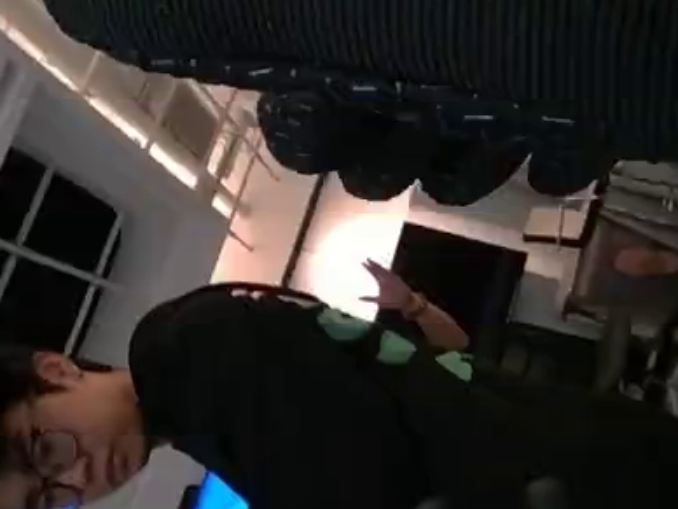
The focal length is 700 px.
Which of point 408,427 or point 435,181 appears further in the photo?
point 408,427

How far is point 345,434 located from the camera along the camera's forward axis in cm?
53.9

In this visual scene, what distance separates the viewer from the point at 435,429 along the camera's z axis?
1.808ft

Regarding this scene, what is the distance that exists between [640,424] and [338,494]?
0.280 metres

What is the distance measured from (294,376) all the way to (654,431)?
12.41 inches

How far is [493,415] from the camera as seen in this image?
57.2 centimetres

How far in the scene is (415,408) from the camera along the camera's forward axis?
1.855ft

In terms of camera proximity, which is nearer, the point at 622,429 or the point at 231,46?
the point at 231,46

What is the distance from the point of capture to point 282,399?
56.5cm

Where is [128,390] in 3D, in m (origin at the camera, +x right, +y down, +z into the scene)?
(-0.201, 0.131, 0.682)

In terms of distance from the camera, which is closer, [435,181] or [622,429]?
[435,181]

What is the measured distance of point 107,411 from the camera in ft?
2.183

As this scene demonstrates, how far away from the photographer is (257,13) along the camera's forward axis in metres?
0.089

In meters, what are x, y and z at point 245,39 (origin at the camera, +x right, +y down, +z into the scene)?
(-0.012, -0.027, 0.091)

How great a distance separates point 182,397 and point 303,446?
133 millimetres

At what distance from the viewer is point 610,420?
59.7 centimetres

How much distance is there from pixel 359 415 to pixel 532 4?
1.642ft
